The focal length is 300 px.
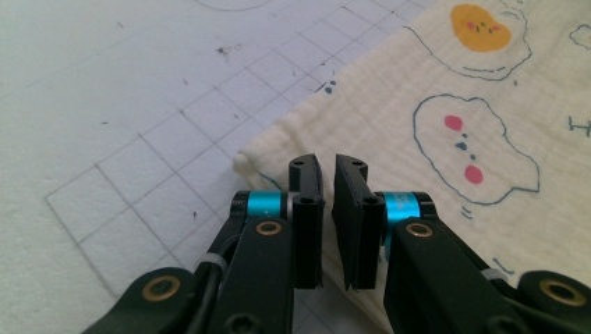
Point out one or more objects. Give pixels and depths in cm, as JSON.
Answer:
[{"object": "cloth", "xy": [431, 89], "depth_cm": 15.0}]

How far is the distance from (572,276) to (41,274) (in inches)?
6.78

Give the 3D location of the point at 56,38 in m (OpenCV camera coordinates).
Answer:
(-0.121, -0.065, 0.151)

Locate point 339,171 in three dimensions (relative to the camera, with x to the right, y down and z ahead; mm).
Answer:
(13, 1, 91)

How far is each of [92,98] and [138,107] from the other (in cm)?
2.2

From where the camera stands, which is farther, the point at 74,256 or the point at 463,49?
the point at 463,49

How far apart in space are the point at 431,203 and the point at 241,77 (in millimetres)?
108

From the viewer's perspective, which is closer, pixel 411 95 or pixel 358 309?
pixel 358 309

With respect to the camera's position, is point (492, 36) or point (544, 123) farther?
point (492, 36)

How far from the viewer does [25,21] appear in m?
0.156

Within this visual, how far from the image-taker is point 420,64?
0.156 m

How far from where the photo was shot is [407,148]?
0.383 feet

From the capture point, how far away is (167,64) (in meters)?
0.149

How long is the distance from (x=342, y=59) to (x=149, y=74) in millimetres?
97

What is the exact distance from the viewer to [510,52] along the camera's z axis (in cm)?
17.0

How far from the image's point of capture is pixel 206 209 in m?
0.113

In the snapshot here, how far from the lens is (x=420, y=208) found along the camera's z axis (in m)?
0.077

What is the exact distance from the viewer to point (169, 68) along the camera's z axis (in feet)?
0.483
